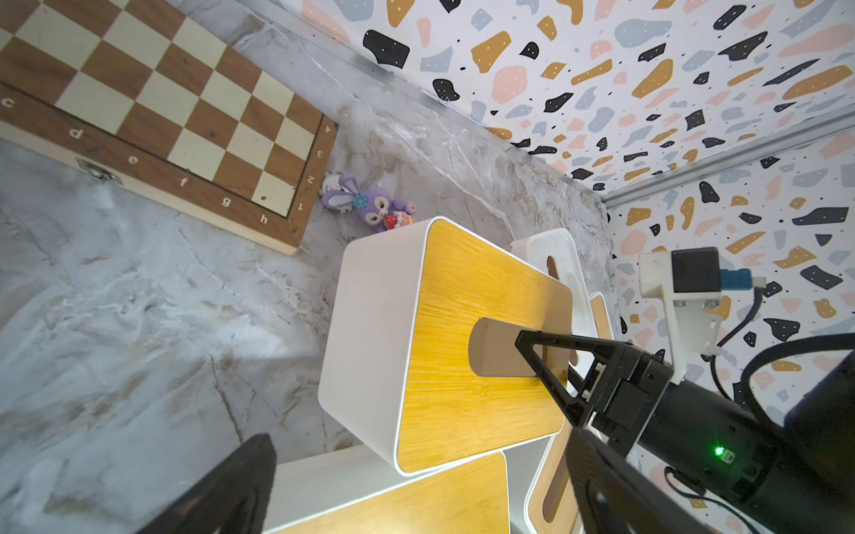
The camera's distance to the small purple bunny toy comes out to 295 mm.
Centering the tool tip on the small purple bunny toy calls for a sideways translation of 38 mm left.
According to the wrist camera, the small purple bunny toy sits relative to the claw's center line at 9 mm up.
